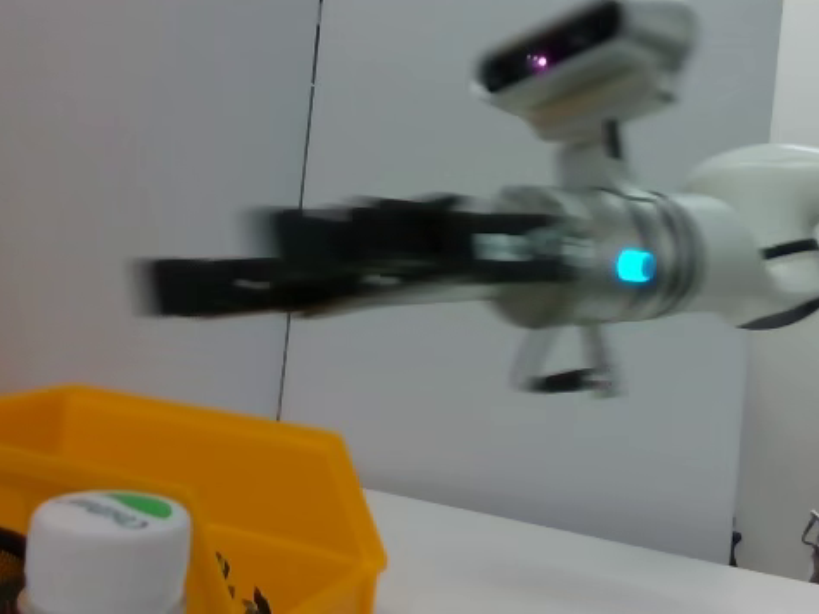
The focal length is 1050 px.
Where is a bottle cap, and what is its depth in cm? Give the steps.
Pixel: (106, 531)
Opposite edges: (26, 551), (189, 551)
Apparent size = 189 - 26 = 163 px
Real size ≈ 3.1 cm
Depth = focal length · real size / apparent size = 1050 · 3.1 / 163 = 20.0 cm
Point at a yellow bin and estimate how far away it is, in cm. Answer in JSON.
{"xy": [142, 450], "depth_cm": 60.9}
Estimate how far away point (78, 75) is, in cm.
65.0
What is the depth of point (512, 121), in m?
0.92
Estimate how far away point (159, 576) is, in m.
0.21
